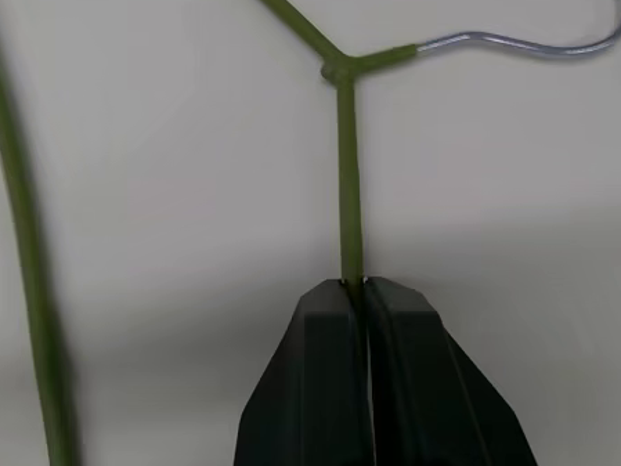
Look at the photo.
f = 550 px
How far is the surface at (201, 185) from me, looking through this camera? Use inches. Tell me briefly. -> The z-distance from the camera to the surface at (201, 185) is 4.3 inches.
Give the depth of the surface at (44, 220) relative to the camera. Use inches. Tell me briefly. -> In this image, the depth of the surface at (44, 220) is roughly 4.2 inches.
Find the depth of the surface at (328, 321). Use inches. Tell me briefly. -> The surface at (328, 321) sits 3.0 inches from the camera.
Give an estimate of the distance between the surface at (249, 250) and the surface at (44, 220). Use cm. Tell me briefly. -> The distance from the surface at (249, 250) to the surface at (44, 220) is 4.1 centimetres.
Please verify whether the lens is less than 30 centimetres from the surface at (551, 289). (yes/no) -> Yes.
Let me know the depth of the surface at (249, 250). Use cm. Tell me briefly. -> The camera is separated from the surface at (249, 250) by 10.4 centimetres.
